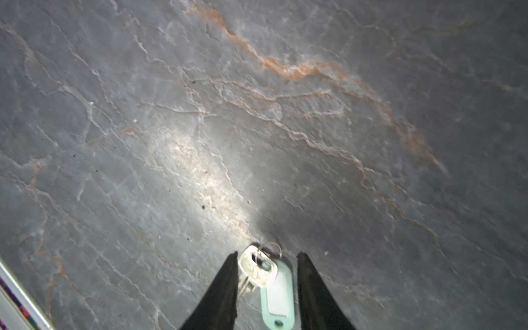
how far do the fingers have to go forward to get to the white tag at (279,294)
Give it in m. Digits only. 0.010
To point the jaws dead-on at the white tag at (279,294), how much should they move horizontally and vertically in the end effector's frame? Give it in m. right by 0.009, down by 0.043
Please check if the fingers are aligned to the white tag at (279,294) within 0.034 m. No
